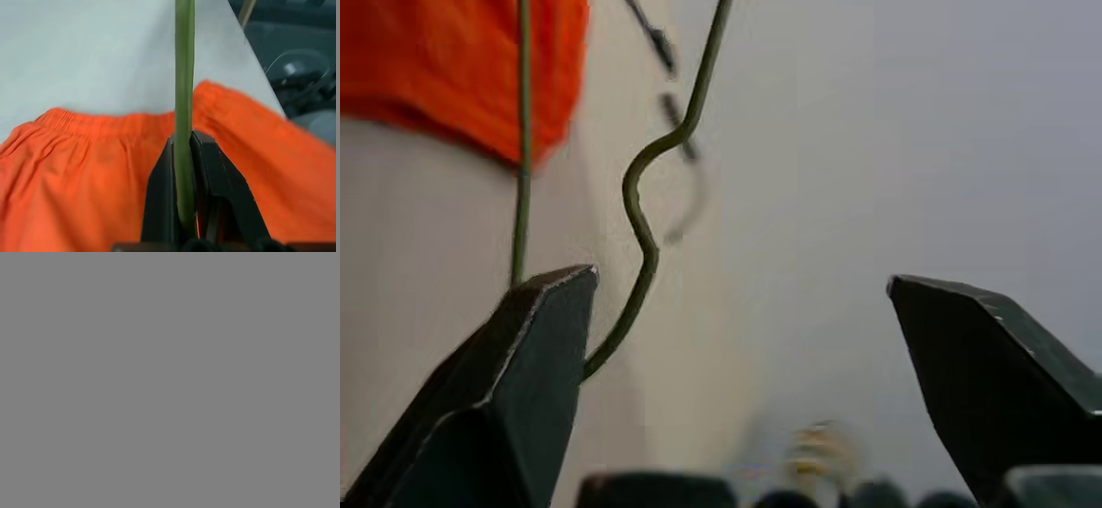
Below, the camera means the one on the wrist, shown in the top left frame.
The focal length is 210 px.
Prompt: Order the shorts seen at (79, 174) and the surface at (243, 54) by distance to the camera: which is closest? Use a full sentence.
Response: Of the surface at (243, 54) and the shorts seen at (79, 174), the one nearer the lens is the shorts seen at (79, 174).

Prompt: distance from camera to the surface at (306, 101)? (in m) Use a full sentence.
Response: Looking through the camera, the surface at (306, 101) is about 0.857 metres away.

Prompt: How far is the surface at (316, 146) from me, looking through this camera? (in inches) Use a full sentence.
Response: In this image, the depth of the surface at (316, 146) is roughly 7.6 inches.

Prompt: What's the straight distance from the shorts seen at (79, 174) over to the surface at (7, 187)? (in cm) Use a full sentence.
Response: A string stretched from the shorts seen at (79, 174) to the surface at (7, 187) would measure 6.8 centimetres.

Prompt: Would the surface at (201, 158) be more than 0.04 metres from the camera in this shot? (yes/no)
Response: Yes

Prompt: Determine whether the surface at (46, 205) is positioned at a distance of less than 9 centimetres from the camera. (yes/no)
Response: No

